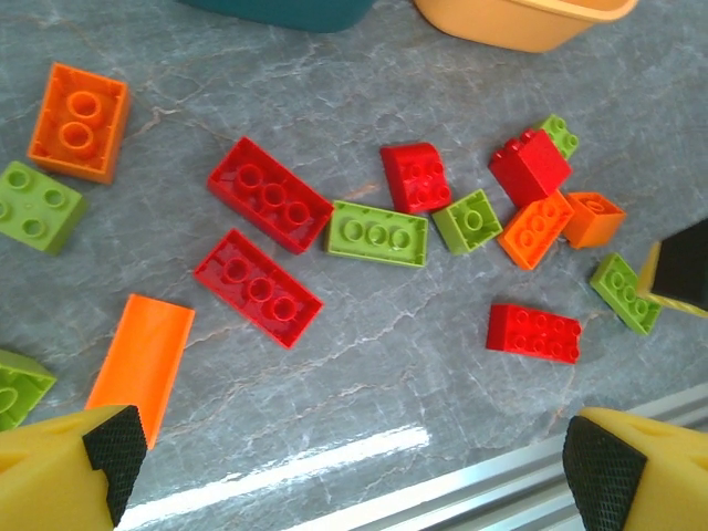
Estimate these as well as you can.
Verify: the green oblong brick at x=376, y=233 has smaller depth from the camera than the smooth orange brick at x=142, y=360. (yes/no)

no

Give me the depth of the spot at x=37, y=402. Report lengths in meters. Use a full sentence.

The z-distance from the camera to the spot at x=37, y=402 is 0.197 m.

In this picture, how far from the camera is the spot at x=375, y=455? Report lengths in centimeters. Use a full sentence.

In camera coordinates, the spot at x=375, y=455 has a depth of 26.4 cm.

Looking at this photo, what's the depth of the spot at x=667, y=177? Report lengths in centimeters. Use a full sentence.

The spot at x=667, y=177 lies at roughly 38.7 cm from the camera.

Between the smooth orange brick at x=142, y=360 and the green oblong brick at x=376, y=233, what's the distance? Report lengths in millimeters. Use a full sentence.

Going straight from the smooth orange brick at x=142, y=360 to the green oblong brick at x=376, y=233 covers 147 mm.

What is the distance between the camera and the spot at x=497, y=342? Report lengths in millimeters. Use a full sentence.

Seen from the camera, the spot at x=497, y=342 lies at a depth of 291 mm.

